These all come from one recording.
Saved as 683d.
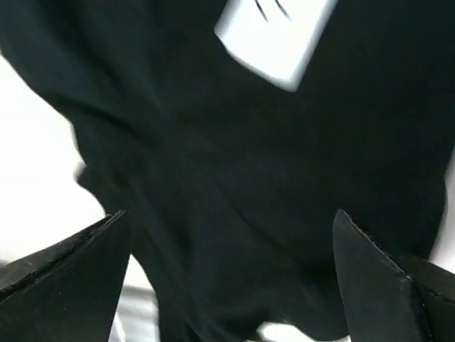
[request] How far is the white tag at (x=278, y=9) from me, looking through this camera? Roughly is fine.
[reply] 192 mm.
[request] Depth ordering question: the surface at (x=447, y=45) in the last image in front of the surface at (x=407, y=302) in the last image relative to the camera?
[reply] No.
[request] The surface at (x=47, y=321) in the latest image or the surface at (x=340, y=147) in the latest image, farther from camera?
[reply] The surface at (x=340, y=147) in the latest image.
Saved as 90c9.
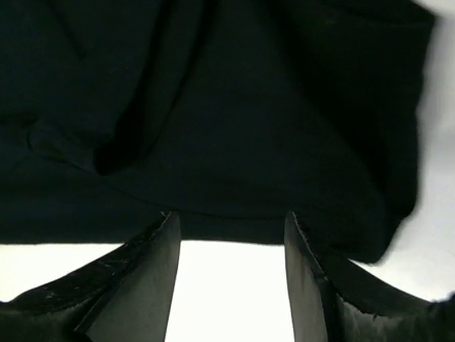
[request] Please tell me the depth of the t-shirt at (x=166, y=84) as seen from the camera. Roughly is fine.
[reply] 232 mm.
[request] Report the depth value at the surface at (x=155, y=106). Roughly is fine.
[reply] 240 mm.
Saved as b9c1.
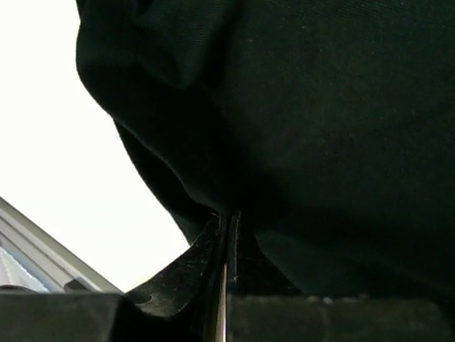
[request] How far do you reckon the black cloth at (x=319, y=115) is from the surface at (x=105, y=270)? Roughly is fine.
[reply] 245 mm.
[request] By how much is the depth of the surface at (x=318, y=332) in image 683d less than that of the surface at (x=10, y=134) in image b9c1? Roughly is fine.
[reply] 125 mm.
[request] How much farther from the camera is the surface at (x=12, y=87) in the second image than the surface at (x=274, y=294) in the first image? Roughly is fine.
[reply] 46 mm.
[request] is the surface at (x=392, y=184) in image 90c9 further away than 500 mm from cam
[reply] No.
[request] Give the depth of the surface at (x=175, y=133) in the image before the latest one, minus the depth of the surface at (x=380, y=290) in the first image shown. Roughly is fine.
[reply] 147 mm.
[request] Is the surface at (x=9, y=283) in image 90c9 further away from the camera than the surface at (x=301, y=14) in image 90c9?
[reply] Yes.
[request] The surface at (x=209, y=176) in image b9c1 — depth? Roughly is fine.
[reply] 149 mm.
